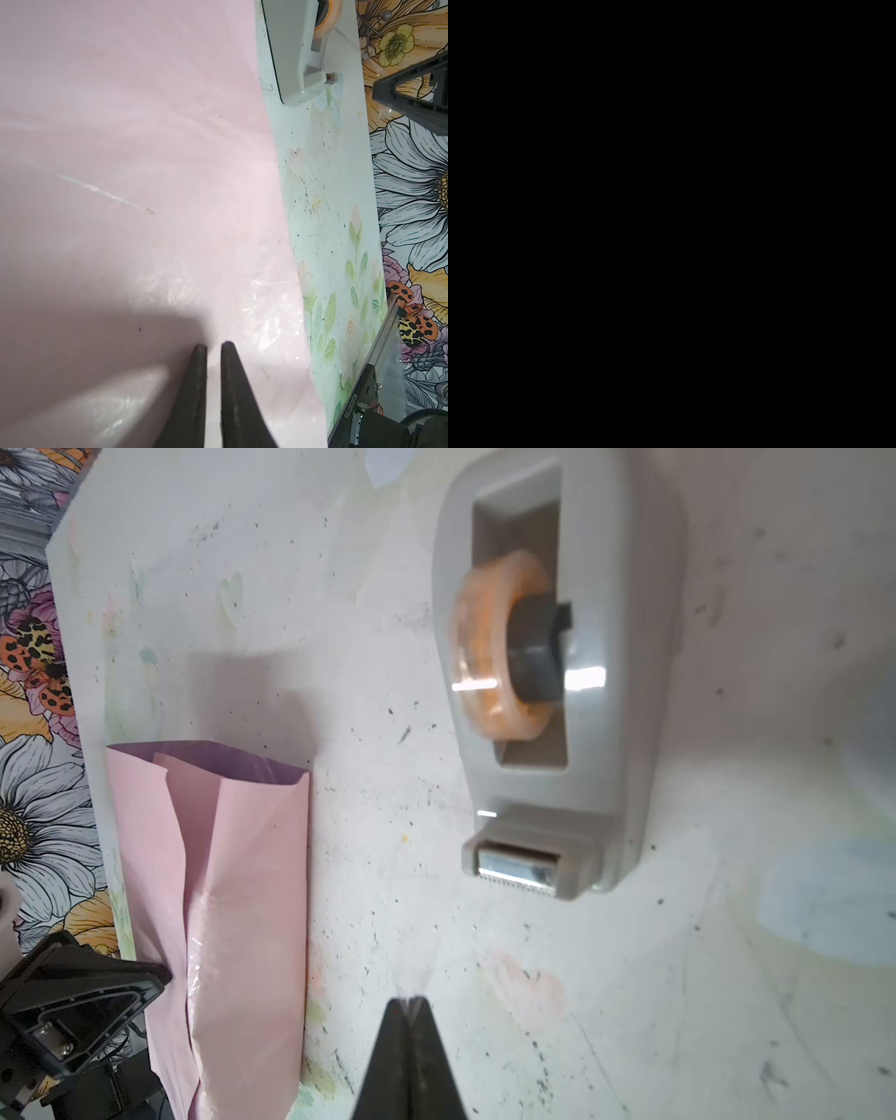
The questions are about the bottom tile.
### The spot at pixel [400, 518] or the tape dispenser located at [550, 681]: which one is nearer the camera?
The tape dispenser located at [550, 681].

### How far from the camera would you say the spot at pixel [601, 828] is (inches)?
4.6 in.

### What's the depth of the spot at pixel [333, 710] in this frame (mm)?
215 mm.

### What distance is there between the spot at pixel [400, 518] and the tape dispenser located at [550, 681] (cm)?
12.6 cm.

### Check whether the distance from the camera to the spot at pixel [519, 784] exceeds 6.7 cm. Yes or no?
Yes.

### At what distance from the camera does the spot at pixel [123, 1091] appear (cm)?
43.8 cm.

